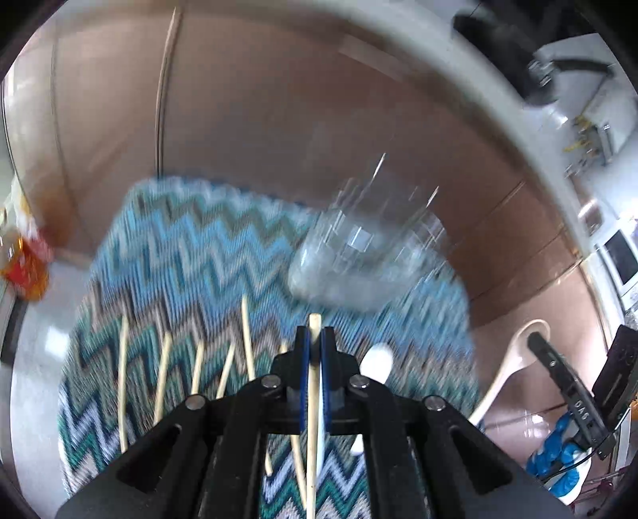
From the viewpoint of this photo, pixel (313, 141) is 29.5 centimeters away.
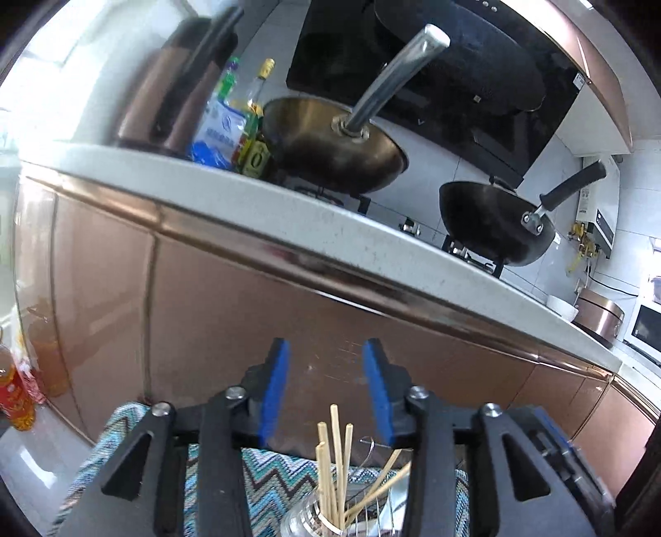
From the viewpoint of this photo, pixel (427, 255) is 23.6 centimeters away.
